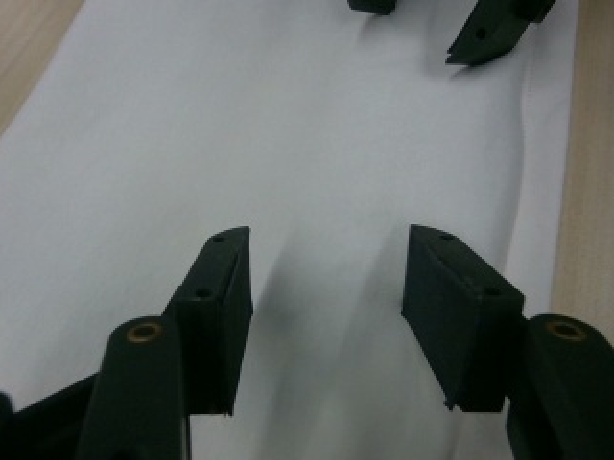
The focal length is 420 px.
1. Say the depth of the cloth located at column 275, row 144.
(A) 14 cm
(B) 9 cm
A
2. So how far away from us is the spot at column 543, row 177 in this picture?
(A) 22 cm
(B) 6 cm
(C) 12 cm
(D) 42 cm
C
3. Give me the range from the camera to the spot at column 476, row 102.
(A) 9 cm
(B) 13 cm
B
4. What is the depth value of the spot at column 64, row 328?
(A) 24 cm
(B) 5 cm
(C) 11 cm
C
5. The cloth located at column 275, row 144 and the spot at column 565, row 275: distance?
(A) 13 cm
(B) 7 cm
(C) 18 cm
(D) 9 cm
D
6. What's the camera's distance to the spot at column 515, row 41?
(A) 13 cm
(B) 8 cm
A
